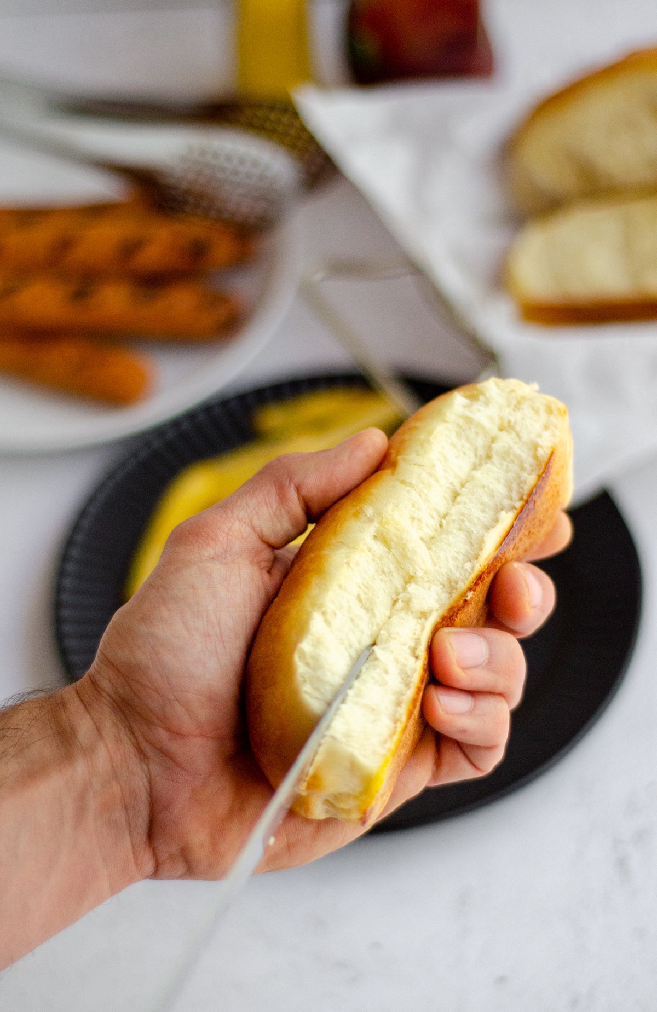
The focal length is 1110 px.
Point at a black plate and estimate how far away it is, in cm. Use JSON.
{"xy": [553, 654], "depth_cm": 43.3}
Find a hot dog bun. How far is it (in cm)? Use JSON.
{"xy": [399, 586], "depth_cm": 33.8}
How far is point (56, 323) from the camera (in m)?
0.543
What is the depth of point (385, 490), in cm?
34.2
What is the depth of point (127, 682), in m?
0.355
